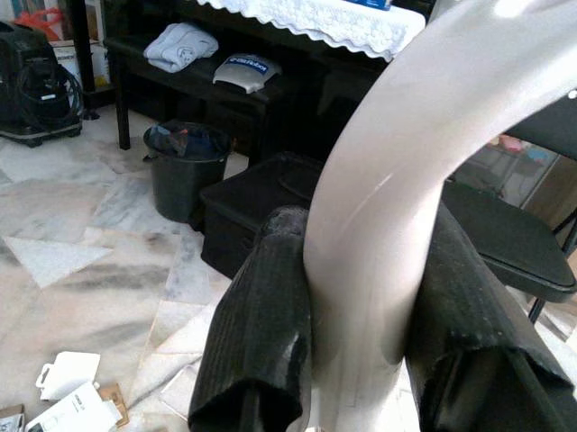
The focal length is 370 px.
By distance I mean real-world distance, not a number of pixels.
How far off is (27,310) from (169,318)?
33.0cm

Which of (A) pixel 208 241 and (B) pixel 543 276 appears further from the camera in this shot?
(A) pixel 208 241

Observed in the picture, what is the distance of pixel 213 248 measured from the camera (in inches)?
41.33

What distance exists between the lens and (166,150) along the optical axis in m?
1.10

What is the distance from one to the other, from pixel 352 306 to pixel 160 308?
3.208ft

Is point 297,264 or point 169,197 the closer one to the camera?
point 297,264

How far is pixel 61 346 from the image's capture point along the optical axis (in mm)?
819

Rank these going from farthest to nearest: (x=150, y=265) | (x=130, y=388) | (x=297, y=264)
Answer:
(x=150, y=265)
(x=130, y=388)
(x=297, y=264)

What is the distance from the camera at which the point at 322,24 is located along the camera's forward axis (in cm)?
102.4

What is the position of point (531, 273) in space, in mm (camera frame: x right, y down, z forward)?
(522, 137, 784)

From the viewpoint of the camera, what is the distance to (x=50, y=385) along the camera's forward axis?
2.414 ft

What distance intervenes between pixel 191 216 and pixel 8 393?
0.64 m

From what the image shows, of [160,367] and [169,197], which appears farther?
[169,197]

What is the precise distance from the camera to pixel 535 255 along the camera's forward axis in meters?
0.84

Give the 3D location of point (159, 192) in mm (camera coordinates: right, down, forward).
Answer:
(-431, -59, 1182)

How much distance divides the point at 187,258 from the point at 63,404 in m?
0.48

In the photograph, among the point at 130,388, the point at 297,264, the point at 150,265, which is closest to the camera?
the point at 297,264

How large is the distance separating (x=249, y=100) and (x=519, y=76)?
3.630 feet

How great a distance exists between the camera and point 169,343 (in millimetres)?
876

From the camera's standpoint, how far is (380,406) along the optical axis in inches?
3.34

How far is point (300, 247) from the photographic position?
6.8cm

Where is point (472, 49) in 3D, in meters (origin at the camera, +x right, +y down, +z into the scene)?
(0.036, -0.032, 0.072)

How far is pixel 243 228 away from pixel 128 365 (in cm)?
41.4
